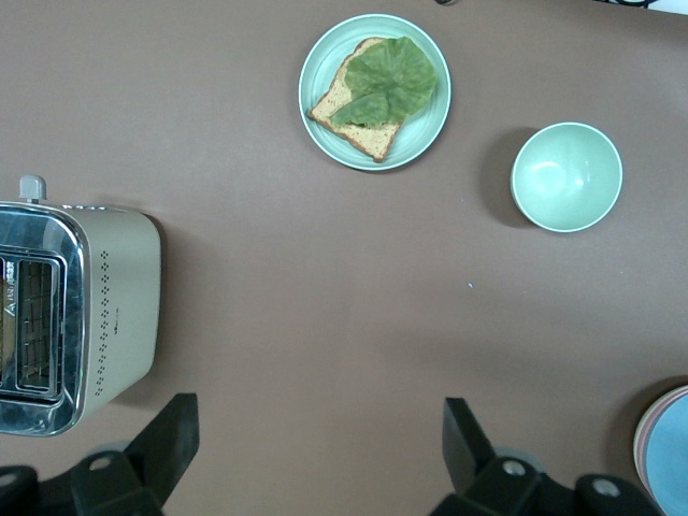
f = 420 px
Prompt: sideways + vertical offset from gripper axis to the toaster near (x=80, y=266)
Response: 10.5 inches to the left, then 1.4 inches up

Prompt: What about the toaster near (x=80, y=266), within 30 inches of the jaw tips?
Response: yes

